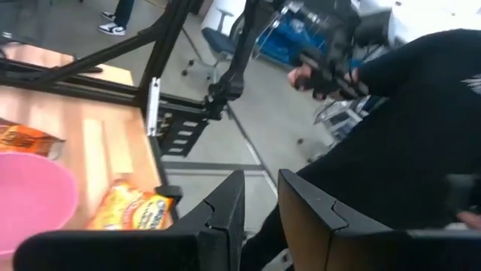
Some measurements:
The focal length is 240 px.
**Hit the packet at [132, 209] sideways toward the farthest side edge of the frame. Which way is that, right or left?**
Right

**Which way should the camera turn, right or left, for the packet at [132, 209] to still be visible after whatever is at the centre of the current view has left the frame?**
Left

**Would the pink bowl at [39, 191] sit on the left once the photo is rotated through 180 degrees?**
No

